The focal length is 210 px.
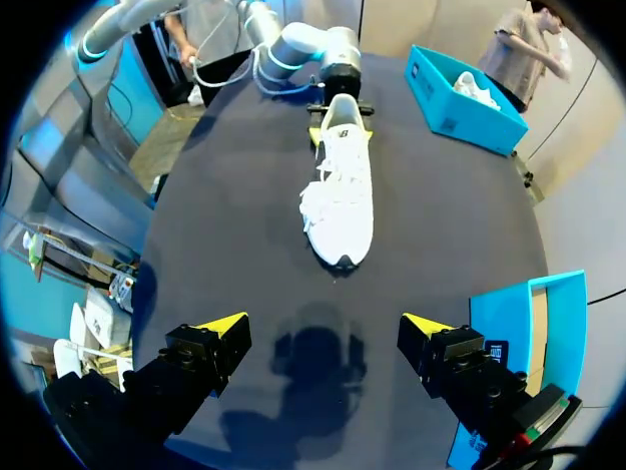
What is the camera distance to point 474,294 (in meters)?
0.287

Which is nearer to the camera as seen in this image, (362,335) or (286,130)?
(362,335)

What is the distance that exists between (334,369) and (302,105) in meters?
0.576

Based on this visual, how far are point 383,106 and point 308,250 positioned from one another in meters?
0.441

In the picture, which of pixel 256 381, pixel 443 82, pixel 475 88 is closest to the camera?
pixel 256 381

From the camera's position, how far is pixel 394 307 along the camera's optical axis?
0.959 ft

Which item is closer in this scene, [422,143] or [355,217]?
[355,217]

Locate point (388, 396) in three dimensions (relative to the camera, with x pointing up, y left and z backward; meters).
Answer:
(-0.247, -0.111, -0.238)

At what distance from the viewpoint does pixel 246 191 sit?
0.378 metres

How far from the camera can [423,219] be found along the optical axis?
1.129ft

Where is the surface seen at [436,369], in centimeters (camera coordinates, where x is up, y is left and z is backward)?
(-5.3, -4.8, -6.0)

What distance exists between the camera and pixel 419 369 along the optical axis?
0.074 m

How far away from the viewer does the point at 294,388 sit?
0.827 ft

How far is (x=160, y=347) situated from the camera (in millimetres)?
273

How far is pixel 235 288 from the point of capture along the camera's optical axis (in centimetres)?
31.3

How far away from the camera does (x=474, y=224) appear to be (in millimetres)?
336

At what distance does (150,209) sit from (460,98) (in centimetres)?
102.1

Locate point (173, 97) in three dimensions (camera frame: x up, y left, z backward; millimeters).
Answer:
(1717, 1774, -1785)

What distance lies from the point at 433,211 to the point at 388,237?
11.3 cm

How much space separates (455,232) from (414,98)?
0.452 m

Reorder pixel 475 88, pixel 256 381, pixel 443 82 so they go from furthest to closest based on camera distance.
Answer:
pixel 475 88
pixel 443 82
pixel 256 381

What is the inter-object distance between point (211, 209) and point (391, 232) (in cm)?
32.9

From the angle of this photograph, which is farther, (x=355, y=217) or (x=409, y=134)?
(x=409, y=134)
